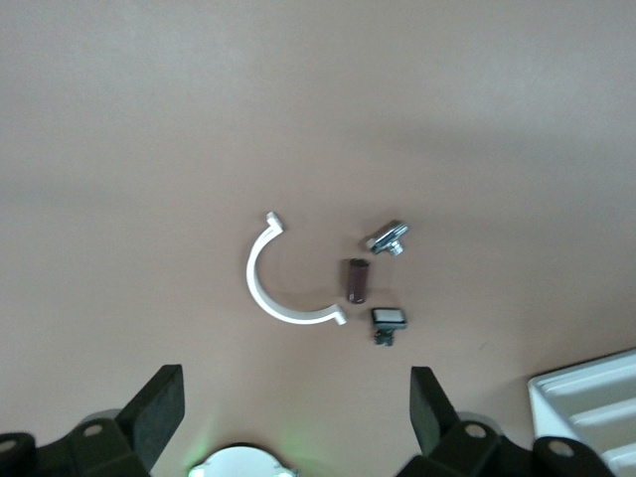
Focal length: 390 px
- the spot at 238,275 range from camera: 56.8 centimetres
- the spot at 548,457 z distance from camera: 9.4 centimetres
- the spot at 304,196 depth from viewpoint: 52.9 centimetres
